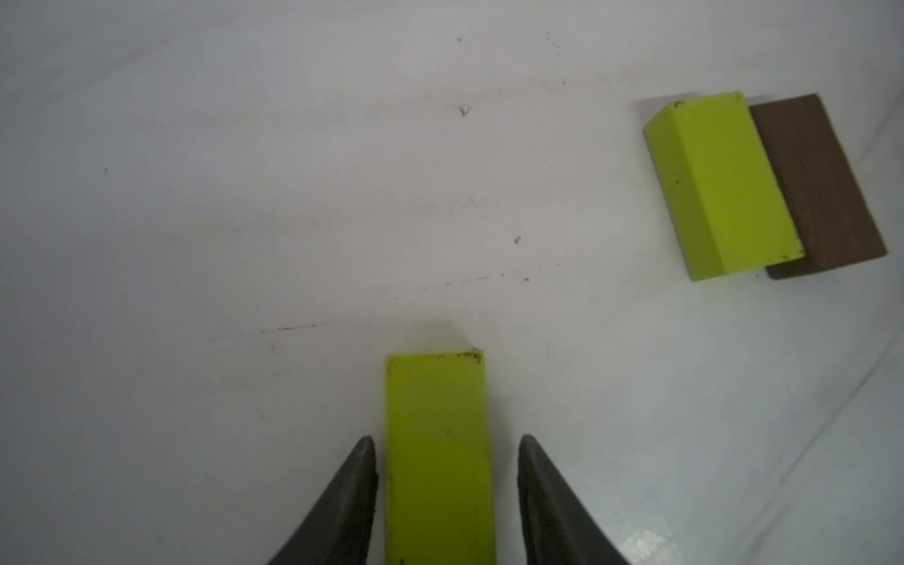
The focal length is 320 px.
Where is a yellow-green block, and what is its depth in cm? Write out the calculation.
Position in the image: (732, 222)
Endpoints: (694, 98), (749, 269)
Span in pixels = √((749 - 694)² + (269 - 98)²) = 180 px
Actual span ≈ 5.9 cm
Distance = focal length · actual span / span in pixels = 320 · 5.9 / 180 = 10.5 cm
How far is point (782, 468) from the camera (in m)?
0.108
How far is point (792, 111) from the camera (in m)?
0.115
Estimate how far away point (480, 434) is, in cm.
9.0
